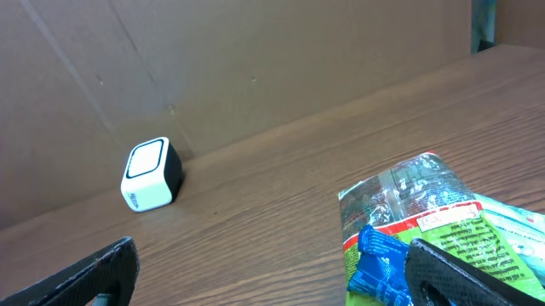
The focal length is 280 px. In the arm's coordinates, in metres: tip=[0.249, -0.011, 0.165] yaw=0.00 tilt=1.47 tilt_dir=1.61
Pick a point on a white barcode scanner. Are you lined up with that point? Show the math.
White barcode scanner: pixel (154, 174)
Spot straight below the gripper: below the image
Error right in the image ~ -0.264 m
Error up in the image ~ 0.334 m
Image right, in the arm's axes = (cos(yaw), sin(yaw)) = (cos(0.00), sin(0.00)) = (1.000, 0.000)
Image up, in the arm's axes = (-sin(yaw), cos(yaw)) = (0.000, 1.000)
Move = error right * image right + error up * image up = -0.264 * (1.000, 0.000) + 0.334 * (0.000, 1.000) = (-0.264, 0.334) m
New position = tip + move = (0.249, -0.011) + (-0.264, 0.334) = (-0.015, 0.323) m
Distance to move = sqrt((-0.264)**2 + 0.334**2) = 0.426 m
Lined up (within 0.02 m)? 0.426 >= 0.02, so no
